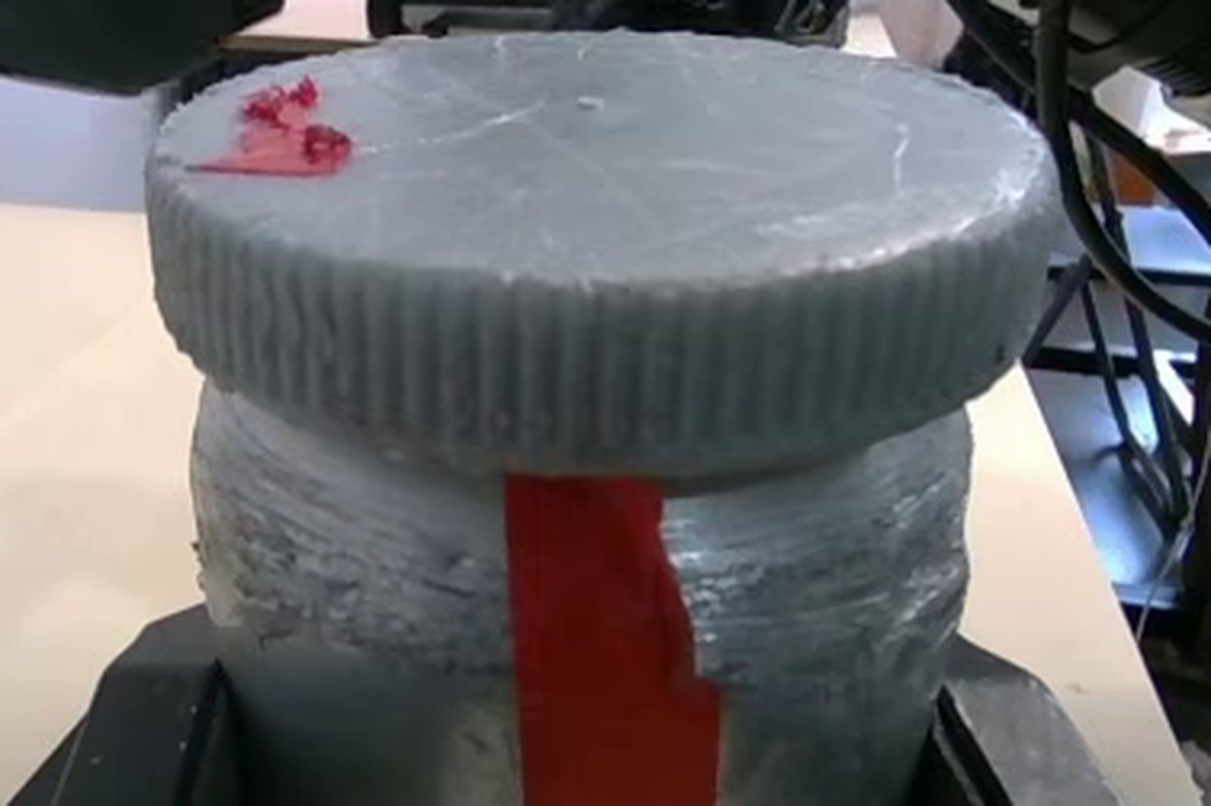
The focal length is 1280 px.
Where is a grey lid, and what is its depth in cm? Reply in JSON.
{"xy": [583, 293], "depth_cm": 5.5}
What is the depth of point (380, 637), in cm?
6.5
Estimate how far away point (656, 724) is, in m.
0.063
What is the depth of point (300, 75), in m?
0.081
